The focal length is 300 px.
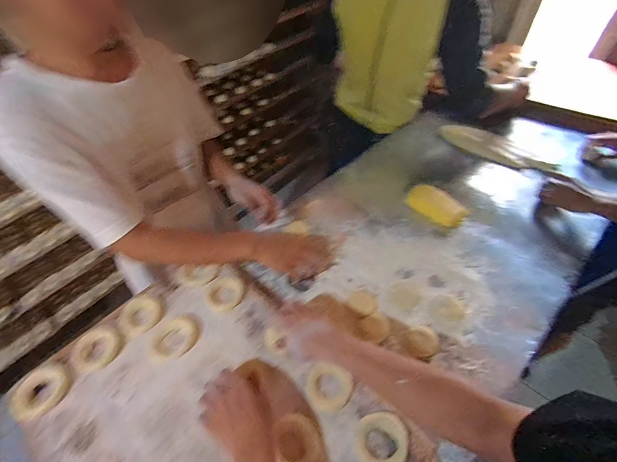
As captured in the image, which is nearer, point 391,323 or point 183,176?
point 391,323

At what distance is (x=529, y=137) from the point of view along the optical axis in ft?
3.496

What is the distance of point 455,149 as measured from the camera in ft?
3.368

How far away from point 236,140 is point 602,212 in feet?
5.190

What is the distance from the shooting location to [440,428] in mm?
399

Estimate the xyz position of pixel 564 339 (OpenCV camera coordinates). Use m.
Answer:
(0.782, 0.331, 0.930)

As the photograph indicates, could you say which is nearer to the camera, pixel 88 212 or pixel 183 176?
pixel 88 212

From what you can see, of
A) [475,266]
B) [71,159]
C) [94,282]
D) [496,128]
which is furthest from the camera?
[94,282]

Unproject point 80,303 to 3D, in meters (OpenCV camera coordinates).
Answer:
(-1.077, 0.344, 1.439)

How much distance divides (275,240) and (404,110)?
716 millimetres

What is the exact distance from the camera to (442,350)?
59.0 cm

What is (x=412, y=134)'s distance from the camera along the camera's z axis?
108.5 centimetres

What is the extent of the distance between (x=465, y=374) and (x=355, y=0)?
1.003m

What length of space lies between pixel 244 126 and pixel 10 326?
1411 millimetres

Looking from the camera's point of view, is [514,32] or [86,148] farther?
[514,32]

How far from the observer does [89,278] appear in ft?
4.797

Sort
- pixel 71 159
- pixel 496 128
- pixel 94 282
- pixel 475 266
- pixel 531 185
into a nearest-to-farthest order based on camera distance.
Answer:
1. pixel 71 159
2. pixel 475 266
3. pixel 531 185
4. pixel 496 128
5. pixel 94 282

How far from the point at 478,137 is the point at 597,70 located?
869 mm

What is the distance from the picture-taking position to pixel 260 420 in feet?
1.438

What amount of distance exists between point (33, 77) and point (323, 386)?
69.2 cm

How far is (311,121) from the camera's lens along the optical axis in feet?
5.257

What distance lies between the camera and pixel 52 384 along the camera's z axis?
537 millimetres

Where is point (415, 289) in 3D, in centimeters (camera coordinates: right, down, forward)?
(23.9, 13.2, 68.0)
